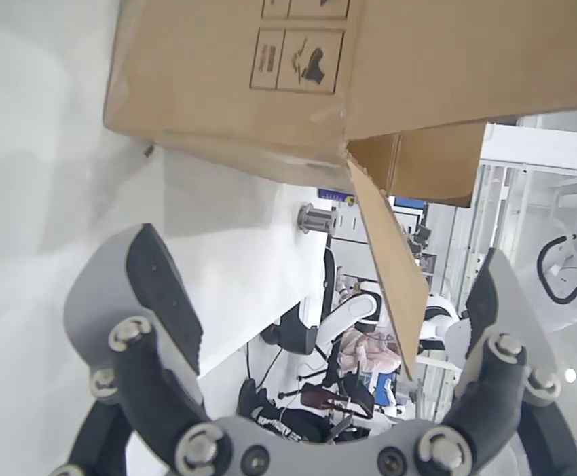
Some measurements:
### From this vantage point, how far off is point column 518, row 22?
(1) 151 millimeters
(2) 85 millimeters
(2)

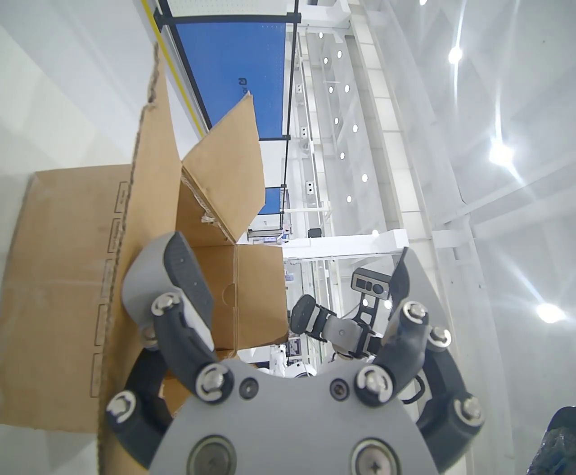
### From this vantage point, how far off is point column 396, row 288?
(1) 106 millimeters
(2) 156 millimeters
(1)

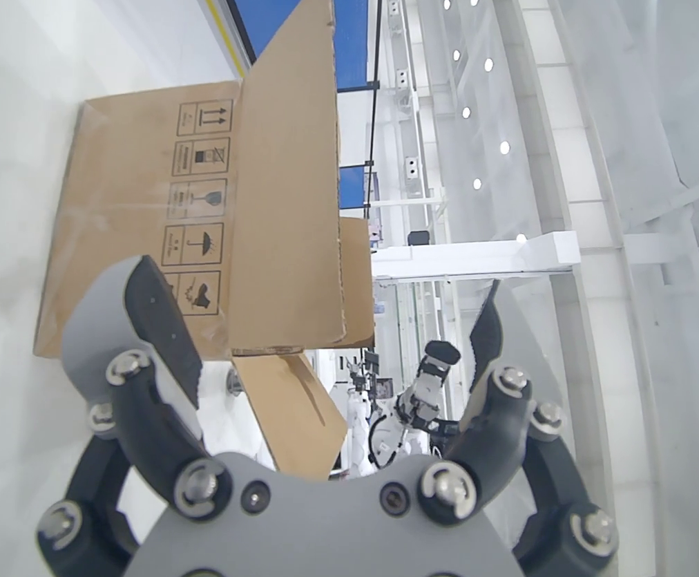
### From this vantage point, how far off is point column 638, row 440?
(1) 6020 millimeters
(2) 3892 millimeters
(2)

